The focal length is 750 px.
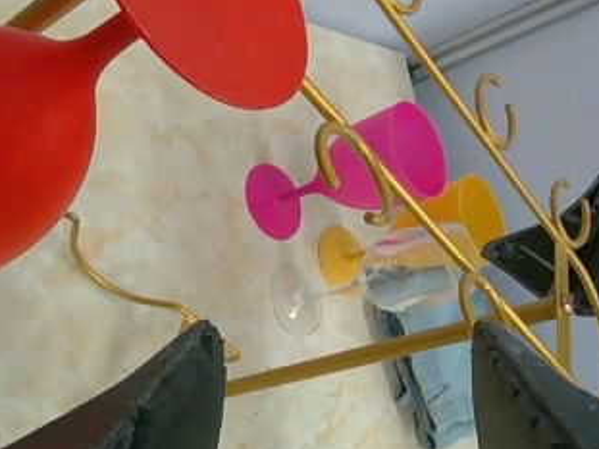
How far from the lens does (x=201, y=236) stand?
2.092ft

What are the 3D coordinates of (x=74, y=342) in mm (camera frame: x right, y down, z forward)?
(-154, 81, 523)

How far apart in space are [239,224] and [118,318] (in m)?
0.16

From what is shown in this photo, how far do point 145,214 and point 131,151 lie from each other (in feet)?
0.17

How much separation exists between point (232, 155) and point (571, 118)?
0.46m

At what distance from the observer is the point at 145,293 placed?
1.897ft

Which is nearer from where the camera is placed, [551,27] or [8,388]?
[8,388]

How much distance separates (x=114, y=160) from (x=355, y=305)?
30.2 centimetres

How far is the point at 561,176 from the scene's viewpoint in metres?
0.92

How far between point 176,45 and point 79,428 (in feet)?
0.33

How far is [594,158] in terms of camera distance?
2.928 feet

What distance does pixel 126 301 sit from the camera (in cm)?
56.4

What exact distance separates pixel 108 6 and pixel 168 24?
493 mm

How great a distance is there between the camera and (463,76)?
100.7 centimetres

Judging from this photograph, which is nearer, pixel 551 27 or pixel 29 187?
pixel 29 187

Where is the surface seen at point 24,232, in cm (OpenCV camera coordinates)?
(-8.5, 0.2, 23.9)

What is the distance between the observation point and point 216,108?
0.69 meters

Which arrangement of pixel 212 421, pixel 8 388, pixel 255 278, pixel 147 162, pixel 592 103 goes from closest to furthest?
pixel 212 421
pixel 8 388
pixel 147 162
pixel 255 278
pixel 592 103

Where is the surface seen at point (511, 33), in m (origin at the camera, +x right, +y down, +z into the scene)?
(0.270, -0.242, 0.948)

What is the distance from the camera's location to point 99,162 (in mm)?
580

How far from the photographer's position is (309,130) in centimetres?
79.5

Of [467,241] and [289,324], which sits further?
[289,324]

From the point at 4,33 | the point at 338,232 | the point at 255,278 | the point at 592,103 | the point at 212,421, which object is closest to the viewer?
the point at 212,421
